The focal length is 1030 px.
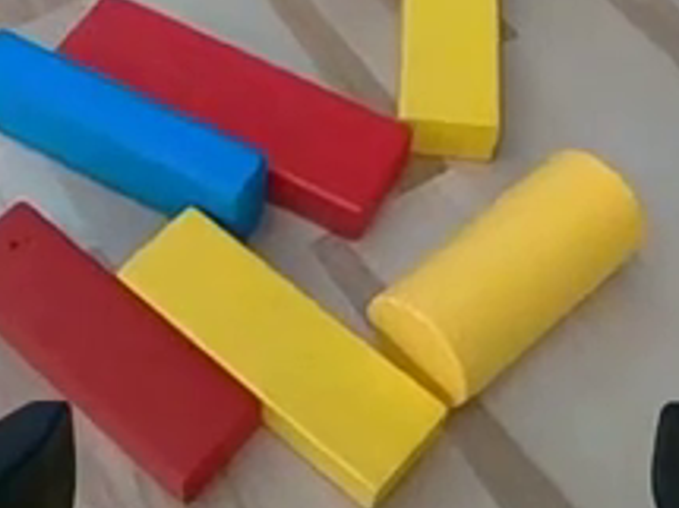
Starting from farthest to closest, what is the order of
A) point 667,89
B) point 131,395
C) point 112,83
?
point 667,89, point 112,83, point 131,395

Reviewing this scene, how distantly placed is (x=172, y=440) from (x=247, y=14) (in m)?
0.130

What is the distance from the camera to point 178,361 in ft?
0.711

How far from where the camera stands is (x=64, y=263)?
22.6cm

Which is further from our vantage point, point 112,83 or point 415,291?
point 112,83

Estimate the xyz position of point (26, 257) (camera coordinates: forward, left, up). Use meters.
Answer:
(0.226, 0.070, -0.001)

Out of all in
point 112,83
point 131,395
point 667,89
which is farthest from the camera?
point 667,89

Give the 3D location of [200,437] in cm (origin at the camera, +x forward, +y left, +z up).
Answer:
(20.9, 2.9, -3.8)

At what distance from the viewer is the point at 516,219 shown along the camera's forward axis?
22.6 centimetres

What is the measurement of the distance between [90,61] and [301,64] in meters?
0.057

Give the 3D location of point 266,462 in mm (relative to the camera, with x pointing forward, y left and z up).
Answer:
(222, 16, -45)

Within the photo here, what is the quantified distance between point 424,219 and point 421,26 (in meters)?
0.052

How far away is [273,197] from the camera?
0.824 ft

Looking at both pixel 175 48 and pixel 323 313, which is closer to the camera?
pixel 323 313

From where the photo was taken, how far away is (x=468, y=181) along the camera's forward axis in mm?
263

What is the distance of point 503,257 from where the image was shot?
0.724 ft

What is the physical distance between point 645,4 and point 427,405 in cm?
14.8

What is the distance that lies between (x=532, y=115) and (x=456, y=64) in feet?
0.088

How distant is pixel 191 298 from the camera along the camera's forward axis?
8.82 inches

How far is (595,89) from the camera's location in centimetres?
28.0

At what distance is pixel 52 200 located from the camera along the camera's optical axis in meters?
0.249

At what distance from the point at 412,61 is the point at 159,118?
0.068 m

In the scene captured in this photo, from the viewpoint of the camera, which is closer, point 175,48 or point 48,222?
point 48,222
